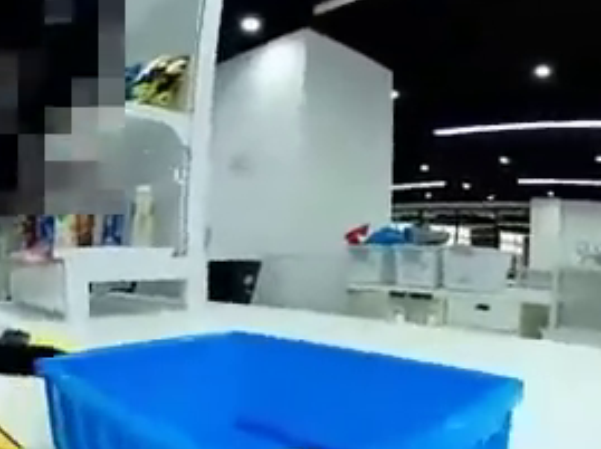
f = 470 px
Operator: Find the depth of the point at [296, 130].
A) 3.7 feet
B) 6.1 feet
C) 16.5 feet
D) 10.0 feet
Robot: D
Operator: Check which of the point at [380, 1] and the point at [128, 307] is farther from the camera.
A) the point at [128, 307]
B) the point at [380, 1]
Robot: B
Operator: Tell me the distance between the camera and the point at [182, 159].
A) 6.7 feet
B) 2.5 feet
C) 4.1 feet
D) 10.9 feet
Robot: C
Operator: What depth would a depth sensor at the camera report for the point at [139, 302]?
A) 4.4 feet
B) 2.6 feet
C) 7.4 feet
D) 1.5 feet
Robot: A
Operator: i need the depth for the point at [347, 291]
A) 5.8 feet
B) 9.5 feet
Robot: B
